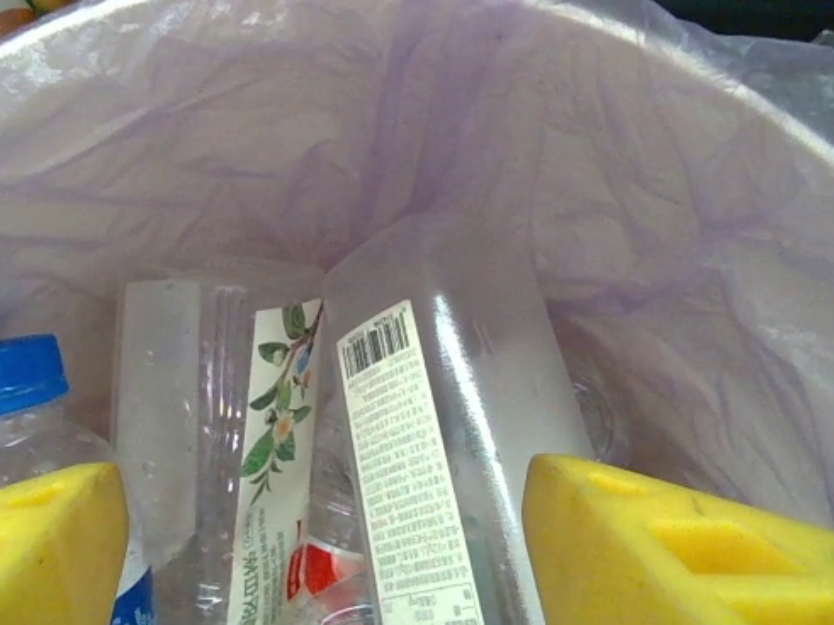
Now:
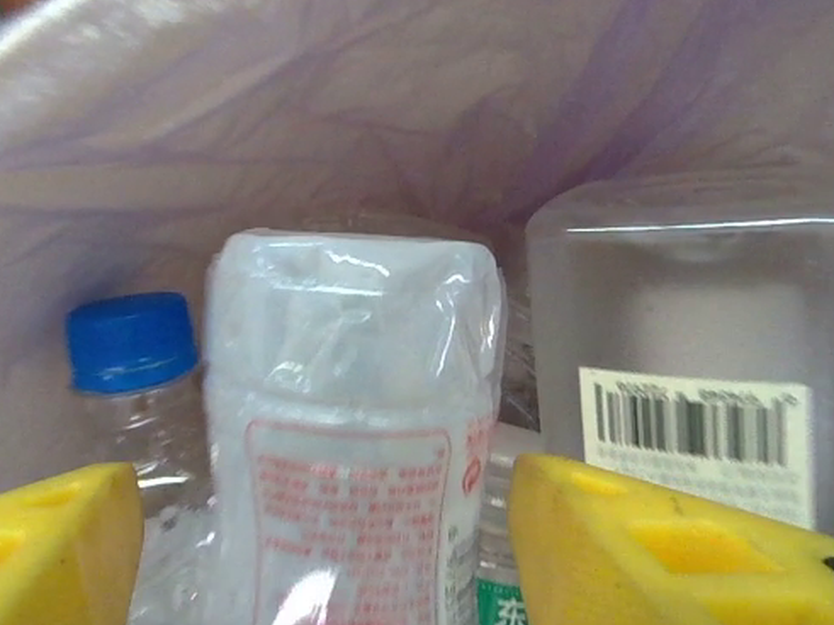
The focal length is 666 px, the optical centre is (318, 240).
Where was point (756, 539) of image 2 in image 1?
on the gripper
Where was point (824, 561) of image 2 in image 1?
on the gripper
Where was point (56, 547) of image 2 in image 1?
on the gripper
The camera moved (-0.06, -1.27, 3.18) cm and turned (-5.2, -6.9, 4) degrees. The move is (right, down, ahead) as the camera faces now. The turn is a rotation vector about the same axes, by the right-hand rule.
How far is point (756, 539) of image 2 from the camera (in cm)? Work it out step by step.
Match in image 1: it moves with the camera, so can't triangulate
Depth ≈ 6.6 cm
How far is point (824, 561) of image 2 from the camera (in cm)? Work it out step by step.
Match in image 1: it moves with the camera, so can't triangulate
Depth ≈ 6.2 cm
